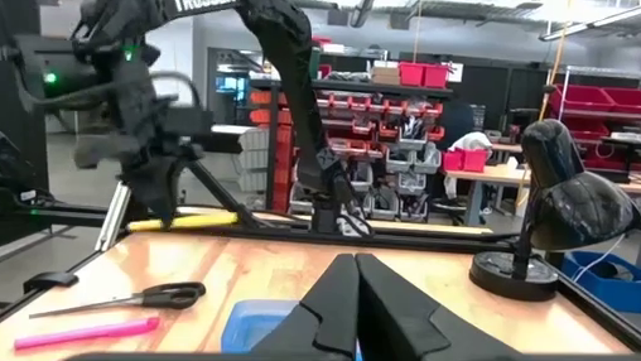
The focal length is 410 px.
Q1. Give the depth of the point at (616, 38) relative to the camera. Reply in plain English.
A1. Roughly 4.35 meters from the viewpoint.

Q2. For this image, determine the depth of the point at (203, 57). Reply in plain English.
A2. Roughly 4.36 meters from the viewpoint.

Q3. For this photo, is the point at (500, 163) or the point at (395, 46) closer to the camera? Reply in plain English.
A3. That's the point at (500, 163).

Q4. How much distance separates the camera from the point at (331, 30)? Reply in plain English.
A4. The camera is 4.59 meters from the point at (331, 30).

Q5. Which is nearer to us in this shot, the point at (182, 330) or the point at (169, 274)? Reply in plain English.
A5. The point at (182, 330), it seems.

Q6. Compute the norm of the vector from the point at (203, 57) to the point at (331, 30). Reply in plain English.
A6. approx 1.42 meters

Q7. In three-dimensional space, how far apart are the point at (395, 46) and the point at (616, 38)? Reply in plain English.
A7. Somewhere around 2.27 meters.

